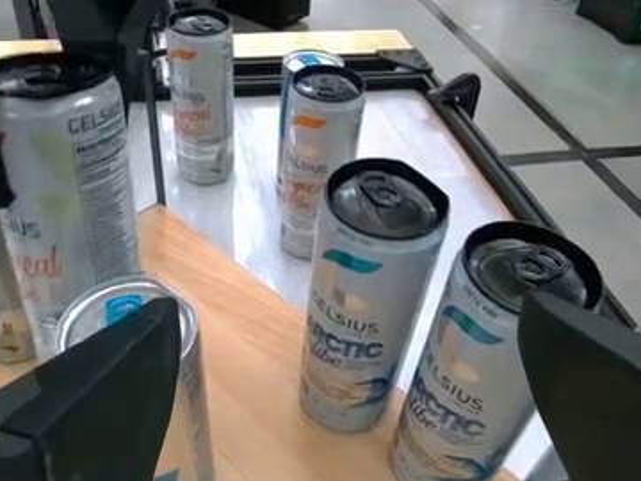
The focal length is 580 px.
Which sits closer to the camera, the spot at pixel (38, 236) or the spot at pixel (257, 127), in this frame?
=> It's the spot at pixel (38, 236).
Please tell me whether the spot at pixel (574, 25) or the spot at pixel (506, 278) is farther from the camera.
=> The spot at pixel (574, 25).
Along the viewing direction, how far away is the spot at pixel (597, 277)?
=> Roughly 22.3 cm.
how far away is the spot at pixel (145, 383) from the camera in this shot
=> 8.5 cm.
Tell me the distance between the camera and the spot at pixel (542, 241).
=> Around 23.8 cm.
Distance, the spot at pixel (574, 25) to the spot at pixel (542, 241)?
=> 358.0 cm
